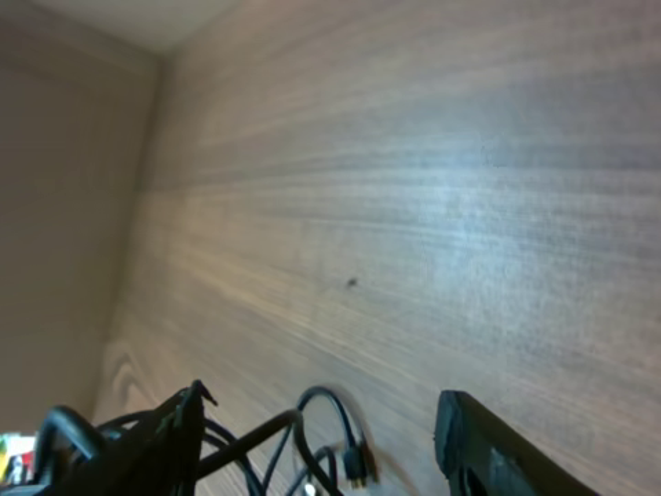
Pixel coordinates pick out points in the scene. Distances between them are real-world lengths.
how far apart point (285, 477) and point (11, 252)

69.7 centimeters.

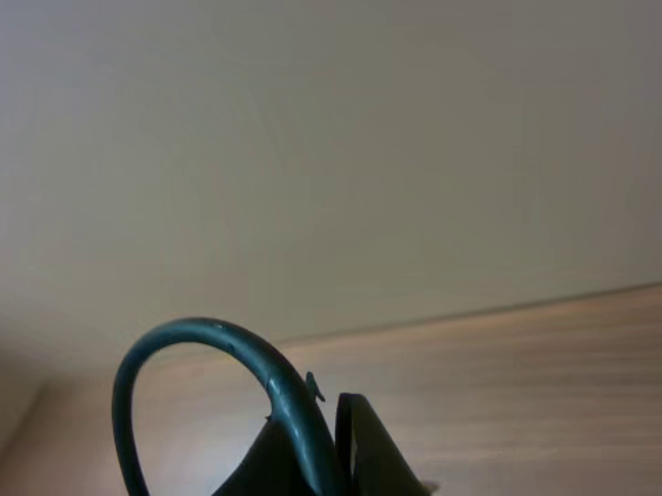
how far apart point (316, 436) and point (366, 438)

0.8 centimeters.

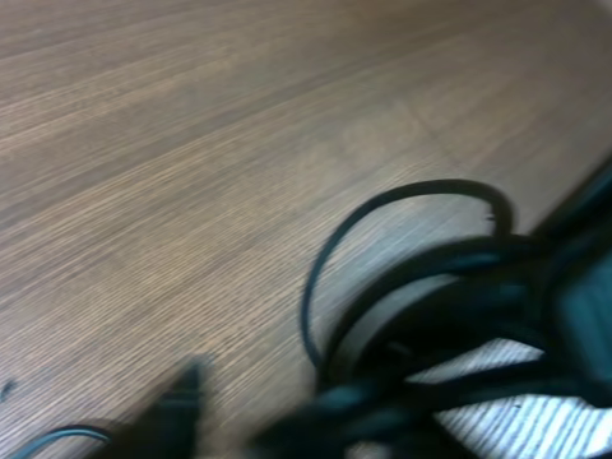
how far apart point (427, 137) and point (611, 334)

38.0 centimeters.

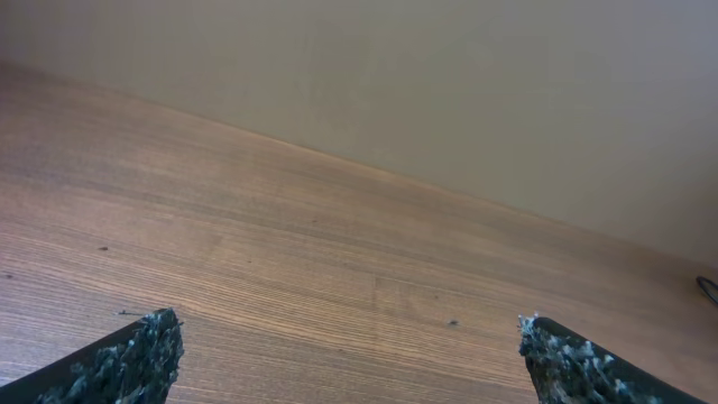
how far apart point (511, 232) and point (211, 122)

50.9 centimeters.

